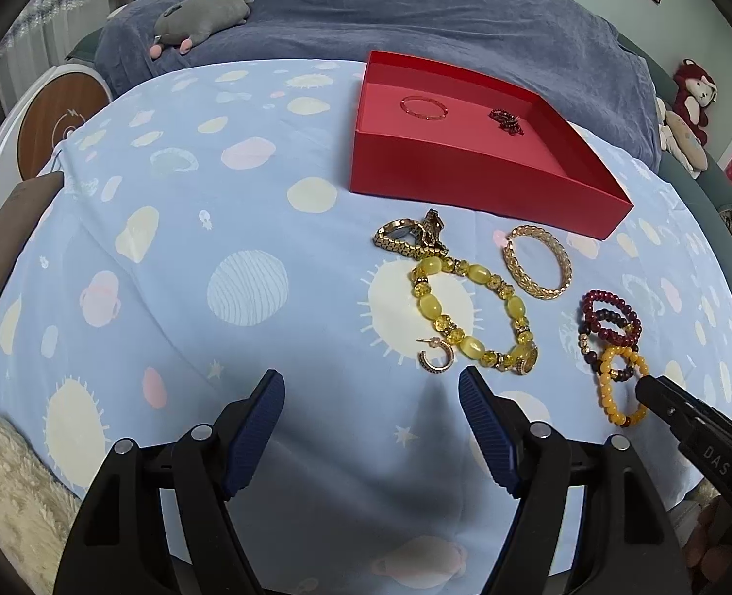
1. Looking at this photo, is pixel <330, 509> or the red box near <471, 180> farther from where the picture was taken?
The red box near <471, 180>
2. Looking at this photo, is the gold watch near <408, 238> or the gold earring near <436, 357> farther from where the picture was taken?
The gold watch
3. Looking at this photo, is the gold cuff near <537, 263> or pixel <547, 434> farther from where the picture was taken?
The gold cuff near <537, 263>
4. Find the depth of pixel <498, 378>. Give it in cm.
14.2 cm
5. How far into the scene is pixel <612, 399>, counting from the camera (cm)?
13.2 cm
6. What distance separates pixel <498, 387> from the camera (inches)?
5.5 in
